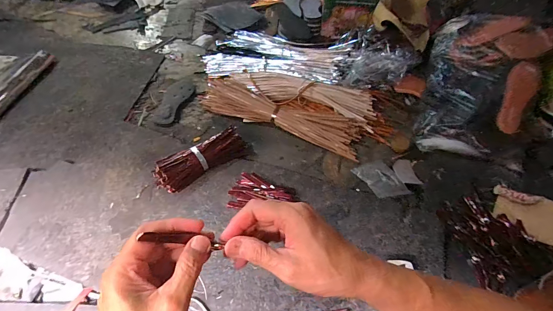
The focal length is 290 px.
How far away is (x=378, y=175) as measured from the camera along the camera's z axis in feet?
2.727

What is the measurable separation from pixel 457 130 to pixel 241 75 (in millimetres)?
720

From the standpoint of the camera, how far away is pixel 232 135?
0.851 m

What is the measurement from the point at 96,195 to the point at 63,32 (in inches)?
41.04

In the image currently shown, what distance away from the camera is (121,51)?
4.106 feet

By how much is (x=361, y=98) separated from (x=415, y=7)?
56.7cm

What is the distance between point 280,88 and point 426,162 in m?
0.516

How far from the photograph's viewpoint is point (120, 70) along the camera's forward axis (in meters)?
1.151

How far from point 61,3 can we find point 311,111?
145.8cm

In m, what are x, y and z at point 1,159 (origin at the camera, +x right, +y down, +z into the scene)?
(-0.796, 0.010, 0.822)

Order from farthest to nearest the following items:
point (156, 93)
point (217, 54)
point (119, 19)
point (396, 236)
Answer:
point (119, 19) → point (217, 54) → point (156, 93) → point (396, 236)

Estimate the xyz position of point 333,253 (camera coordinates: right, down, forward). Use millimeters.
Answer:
(50, 86, 259)

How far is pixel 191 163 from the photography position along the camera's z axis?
0.773m

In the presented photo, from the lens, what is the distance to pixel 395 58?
0.938 m

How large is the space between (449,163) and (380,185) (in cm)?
25.1

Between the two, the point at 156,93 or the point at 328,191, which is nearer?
the point at 328,191

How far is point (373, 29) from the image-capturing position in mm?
1018

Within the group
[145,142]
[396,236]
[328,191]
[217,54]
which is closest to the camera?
[396,236]

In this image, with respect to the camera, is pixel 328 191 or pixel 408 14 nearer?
pixel 328 191

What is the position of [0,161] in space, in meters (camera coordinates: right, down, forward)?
(-0.794, 0.017, 0.815)

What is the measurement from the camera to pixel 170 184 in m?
0.751

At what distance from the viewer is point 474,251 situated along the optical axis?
0.695 meters
